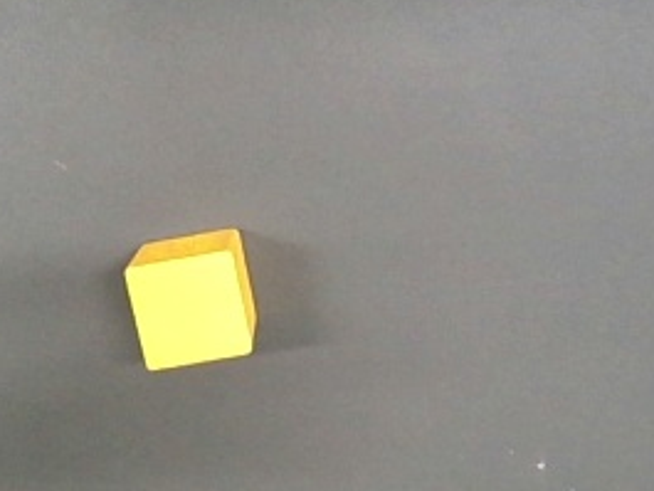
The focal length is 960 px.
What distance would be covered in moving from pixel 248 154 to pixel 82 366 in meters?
0.140

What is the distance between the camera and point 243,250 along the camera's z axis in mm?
476

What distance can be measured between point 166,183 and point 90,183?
38mm

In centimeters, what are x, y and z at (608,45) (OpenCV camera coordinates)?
(13.4, -9.5, 46.3)

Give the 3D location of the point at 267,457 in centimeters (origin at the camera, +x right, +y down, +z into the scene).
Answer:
(-3.2, 11.2, 50.2)

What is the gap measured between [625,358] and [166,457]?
243 millimetres

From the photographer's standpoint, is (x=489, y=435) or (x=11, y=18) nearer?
(x=11, y=18)

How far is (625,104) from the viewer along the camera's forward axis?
0.469 metres

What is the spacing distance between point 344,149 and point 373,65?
1.68 inches

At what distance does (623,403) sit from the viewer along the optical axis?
0.503 metres

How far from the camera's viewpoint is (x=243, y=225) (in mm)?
474

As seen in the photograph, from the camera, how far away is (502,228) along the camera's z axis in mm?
480

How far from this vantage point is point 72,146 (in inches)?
18.21

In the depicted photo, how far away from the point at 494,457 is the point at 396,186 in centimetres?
15.4

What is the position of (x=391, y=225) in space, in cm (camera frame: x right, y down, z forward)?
(3.1, -1.0, 47.7)

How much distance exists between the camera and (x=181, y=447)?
0.499 meters

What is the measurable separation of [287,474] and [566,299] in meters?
0.170

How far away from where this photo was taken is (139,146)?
0.464m

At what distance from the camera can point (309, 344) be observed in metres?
0.489

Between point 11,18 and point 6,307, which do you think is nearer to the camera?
point 11,18

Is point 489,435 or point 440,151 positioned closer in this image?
point 440,151
